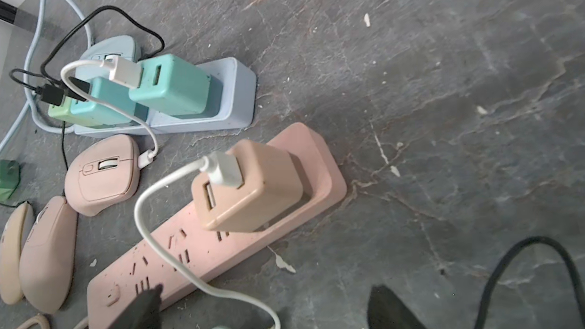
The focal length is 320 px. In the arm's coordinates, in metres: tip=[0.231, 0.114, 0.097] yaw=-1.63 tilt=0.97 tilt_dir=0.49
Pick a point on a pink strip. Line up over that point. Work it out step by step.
Pink strip: pixel (317, 179)
Going straight down, the gripper lands at: (373, 275)
Error right in the image ≈ -0.015 m
Error up in the image ≈ 0.043 m
Image right, in the arm's axes = (cos(yaw), sin(yaw)) = (cos(-1.63), sin(-1.63)) = (-0.059, -0.998)
Image up, in the arm's axes = (-sin(yaw), cos(yaw)) = (0.998, -0.059)
Move = error right · image right + error up · image up = -0.015 · (-0.059, -0.998) + 0.043 · (0.998, -0.059) = (0.044, 0.012) m
New position = tip + move = (0.231, 0.114) + (0.044, 0.012) = (0.275, 0.126) m
Distance to move = √(0.044² + 0.012²) = 0.046 m
Lined up already (within 0.02 m)? 0.046 ≥ 0.02, so no
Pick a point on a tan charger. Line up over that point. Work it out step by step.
Tan charger: pixel (248, 184)
Going straight down, the gripper lands at: (373, 275)
Error right in the image ≈ -0.022 m
Error up in the image ≈ 0.037 m
Image right, in the arm's axes = (cos(yaw), sin(yaw)) = (cos(-1.63), sin(-1.63)) = (-0.059, -0.998)
Image up, in the arm's axes = (-sin(yaw), cos(yaw)) = (0.998, -0.059)
Move = error right · image right + error up · image up = -0.022 · (-0.059, -0.998) + 0.037 · (0.998, -0.059) = (0.038, 0.020) m
New position = tip + move = (0.231, 0.114) + (0.038, 0.020) = (0.269, 0.134) m
Distance to move = √(0.038² + 0.020²) = 0.043 m
Lined up already (within 0.02 m)? 0.043 ≥ 0.02, so no
